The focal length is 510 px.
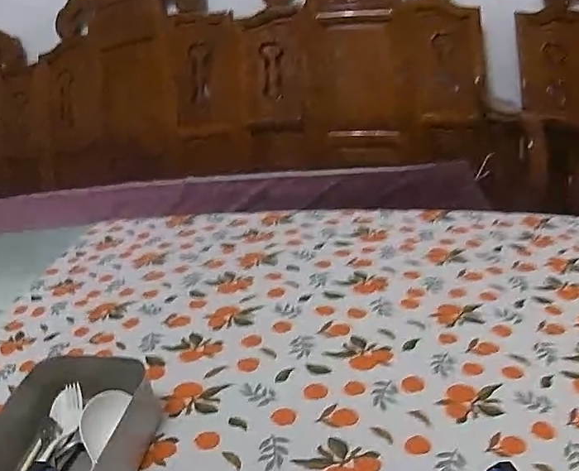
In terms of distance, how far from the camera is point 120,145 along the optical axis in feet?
5.12

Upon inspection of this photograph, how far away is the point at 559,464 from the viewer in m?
0.33

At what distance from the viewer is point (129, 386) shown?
0.43 meters

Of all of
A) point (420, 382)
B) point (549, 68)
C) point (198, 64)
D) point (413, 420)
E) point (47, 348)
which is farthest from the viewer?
point (198, 64)

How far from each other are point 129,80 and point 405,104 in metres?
0.85

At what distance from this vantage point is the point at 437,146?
1.37 m

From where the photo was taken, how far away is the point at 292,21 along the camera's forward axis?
1401 mm

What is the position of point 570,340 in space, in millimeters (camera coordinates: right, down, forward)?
(295, 98, 468)

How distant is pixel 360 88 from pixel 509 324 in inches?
40.41

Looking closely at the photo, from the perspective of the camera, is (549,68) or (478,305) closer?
(478,305)

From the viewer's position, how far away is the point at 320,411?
0.41 metres

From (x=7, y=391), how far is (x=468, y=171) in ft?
3.88

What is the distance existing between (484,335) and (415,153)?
3.167 feet

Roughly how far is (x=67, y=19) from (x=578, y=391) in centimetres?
174.7

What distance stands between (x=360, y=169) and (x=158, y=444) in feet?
3.69

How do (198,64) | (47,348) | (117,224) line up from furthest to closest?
(198,64) > (117,224) > (47,348)

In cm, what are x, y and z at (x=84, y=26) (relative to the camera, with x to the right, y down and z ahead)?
(-66.8, -73.2, 152.2)

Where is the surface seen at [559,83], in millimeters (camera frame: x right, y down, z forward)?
(763, -465, 1273)

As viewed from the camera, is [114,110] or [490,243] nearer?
[490,243]

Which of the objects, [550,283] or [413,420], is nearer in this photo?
[413,420]

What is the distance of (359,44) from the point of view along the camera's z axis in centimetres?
137.4

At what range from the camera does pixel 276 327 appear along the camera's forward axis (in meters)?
0.54

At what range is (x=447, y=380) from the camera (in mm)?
434
